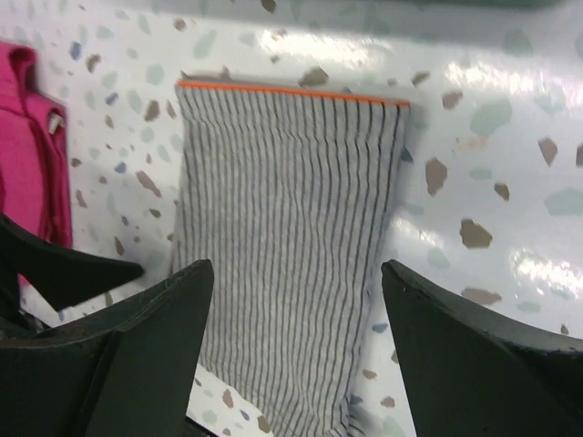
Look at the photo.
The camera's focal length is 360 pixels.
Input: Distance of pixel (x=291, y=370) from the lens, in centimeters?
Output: approximately 28.2 cm
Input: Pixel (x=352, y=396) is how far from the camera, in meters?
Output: approximately 0.272 m
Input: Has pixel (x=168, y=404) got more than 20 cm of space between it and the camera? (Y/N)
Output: N
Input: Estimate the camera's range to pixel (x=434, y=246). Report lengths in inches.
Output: approximately 8.5 in
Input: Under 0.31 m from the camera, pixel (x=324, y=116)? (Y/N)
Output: Y
